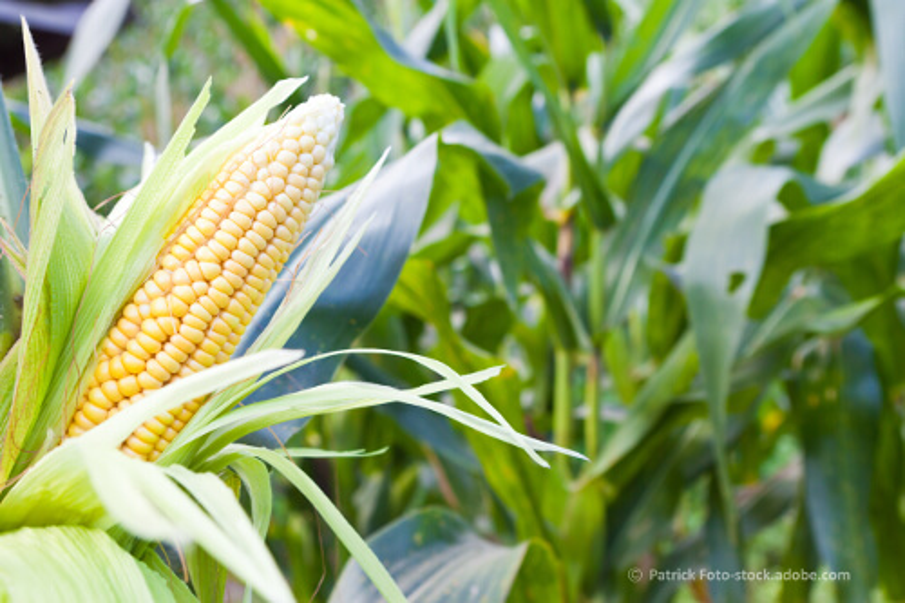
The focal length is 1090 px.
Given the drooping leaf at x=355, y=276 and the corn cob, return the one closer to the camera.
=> the corn cob
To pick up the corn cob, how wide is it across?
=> 44 millimetres
